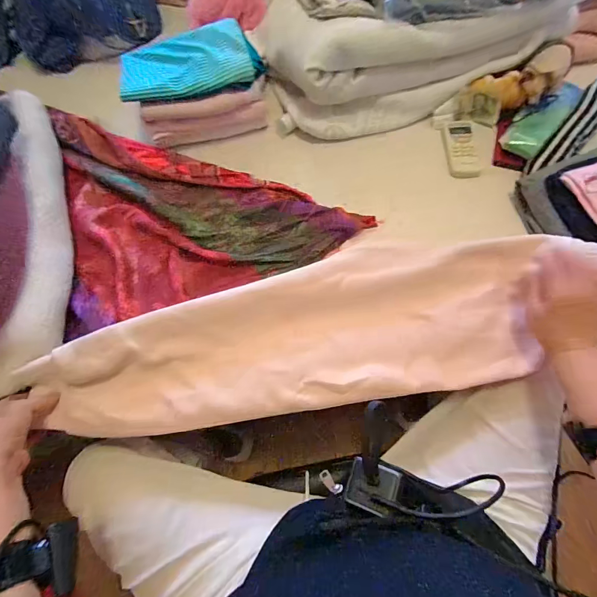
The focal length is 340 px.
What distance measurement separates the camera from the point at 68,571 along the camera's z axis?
36.6 cm

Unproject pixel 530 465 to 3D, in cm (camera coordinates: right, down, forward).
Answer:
(30.7, 22.1, 44.9)

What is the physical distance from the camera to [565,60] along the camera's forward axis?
0.577 metres

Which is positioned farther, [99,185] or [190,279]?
[99,185]

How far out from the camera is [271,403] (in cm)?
51.4

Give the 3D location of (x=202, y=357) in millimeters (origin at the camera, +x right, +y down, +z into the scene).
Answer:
(-153, 94, 540)

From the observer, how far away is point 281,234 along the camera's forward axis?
1.991 feet

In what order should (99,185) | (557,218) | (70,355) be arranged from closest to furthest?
(70,355), (557,218), (99,185)

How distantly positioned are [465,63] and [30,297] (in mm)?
854

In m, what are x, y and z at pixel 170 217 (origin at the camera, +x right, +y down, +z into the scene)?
(-0.233, -0.148, 0.621)

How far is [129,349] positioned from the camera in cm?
49.8

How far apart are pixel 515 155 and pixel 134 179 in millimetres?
713

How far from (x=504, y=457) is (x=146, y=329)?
53.7 cm

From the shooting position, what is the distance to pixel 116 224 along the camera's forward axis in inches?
23.90

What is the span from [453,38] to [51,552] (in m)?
0.922

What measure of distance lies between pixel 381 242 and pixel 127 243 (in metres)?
0.447

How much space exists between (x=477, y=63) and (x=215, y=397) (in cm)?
74.2

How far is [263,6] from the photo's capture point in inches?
28.08

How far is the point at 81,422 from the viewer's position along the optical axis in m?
0.477

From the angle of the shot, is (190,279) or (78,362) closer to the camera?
(78,362)

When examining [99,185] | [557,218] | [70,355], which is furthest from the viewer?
[99,185]

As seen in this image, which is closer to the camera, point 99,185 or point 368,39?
point 368,39

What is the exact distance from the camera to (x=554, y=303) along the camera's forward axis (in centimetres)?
42.8
